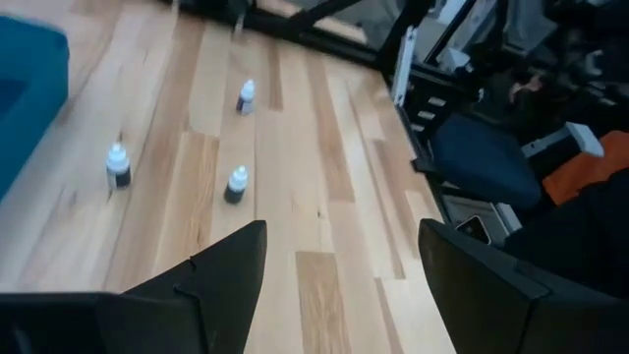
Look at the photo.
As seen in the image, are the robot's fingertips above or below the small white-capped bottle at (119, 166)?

below

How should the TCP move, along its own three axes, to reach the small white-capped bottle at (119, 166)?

0.190 m to the left, then 0.031 m down, then 0.177 m forward

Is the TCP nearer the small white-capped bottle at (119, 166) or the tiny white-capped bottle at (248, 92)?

small white-capped bottle

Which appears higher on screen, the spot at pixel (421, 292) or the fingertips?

the fingertips

